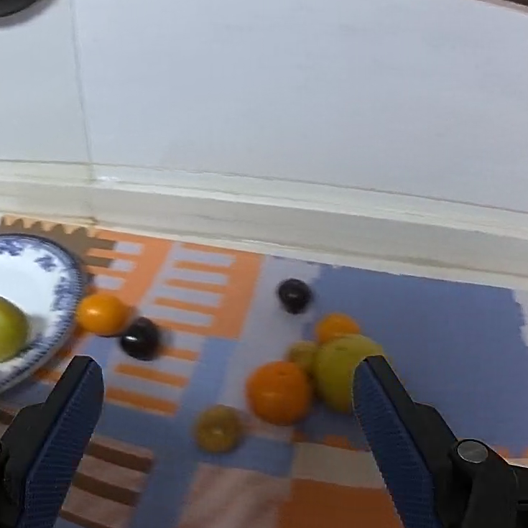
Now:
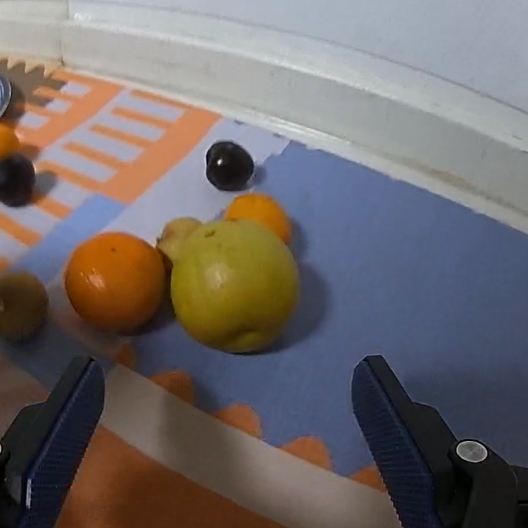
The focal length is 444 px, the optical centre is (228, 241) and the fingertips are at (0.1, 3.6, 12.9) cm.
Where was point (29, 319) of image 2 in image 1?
[233, 435]
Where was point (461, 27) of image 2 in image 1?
[424, 158]
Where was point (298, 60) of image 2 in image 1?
[310, 202]
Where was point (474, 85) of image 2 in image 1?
[436, 194]
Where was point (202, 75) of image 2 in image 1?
[236, 223]
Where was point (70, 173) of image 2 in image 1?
[177, 324]
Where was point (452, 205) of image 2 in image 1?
[438, 281]
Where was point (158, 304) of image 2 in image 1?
[311, 399]
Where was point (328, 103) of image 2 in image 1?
[338, 230]
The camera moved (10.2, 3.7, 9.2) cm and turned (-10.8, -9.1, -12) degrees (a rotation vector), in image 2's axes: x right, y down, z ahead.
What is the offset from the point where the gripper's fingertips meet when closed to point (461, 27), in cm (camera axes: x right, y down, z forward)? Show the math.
Match in image 1: (424, 158)
Lens distortion: too large to triangulate
Depth ≈ 21.7 cm
Right of the camera ≈ 14.0 cm
Down from the camera ≈ -12.8 cm
Offset = (right, down, depth) - fingertips = (14.0, -12.8, 21.7) - (0.1, 3.6, 12.9) = (13.9, -16.4, 8.8) cm
Between the fingers? no
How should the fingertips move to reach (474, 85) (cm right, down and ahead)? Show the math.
Match in image 1: (436, 194)
Lens distortion: too large to triangulate
Depth ≈ 23.4 cm
Right of the camera ≈ 15.4 cm
Down from the camera ≈ -9.8 cm
Offset = (right, down, depth) - fingertips = (15.4, -9.8, 23.4) - (0.1, 3.6, 12.9) = (15.3, -13.4, 10.5) cm
Between the fingers? no
